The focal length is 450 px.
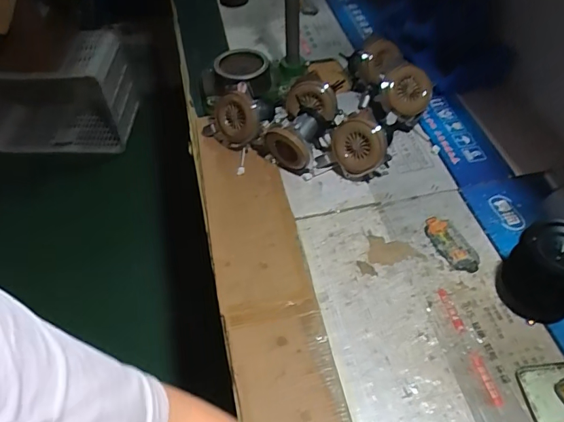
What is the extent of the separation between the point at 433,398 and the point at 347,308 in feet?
0.569

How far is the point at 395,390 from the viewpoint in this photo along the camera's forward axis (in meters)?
0.626

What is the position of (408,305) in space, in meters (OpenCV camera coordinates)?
(0.197, 0.148, 0.707)

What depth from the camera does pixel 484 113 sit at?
3.153 feet

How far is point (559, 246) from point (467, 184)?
252 mm

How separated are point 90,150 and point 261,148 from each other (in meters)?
1.420

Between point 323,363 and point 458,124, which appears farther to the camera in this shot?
point 458,124

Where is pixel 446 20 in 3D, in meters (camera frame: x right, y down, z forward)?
(0.382, -0.443, 1.049)

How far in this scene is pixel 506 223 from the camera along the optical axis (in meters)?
0.799

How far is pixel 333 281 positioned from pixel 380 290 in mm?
76

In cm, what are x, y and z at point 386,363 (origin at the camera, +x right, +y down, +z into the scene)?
(15.1, 21.9, 65.1)

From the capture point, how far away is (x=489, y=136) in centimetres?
94.1

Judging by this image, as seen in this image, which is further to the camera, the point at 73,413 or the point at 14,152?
the point at 14,152

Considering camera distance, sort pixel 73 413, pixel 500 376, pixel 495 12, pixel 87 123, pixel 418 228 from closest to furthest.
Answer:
pixel 73 413 → pixel 500 376 → pixel 418 228 → pixel 495 12 → pixel 87 123

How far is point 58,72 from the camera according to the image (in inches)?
68.66

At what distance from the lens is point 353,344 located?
67.1cm

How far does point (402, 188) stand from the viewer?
862 millimetres

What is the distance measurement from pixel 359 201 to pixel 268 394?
0.390 m

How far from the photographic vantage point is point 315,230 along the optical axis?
81.1 cm

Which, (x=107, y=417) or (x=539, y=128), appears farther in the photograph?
(x=539, y=128)

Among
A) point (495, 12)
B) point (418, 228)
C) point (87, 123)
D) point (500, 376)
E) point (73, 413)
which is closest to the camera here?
point (73, 413)

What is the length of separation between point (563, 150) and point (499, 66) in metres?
0.238

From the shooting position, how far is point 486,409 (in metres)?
0.603
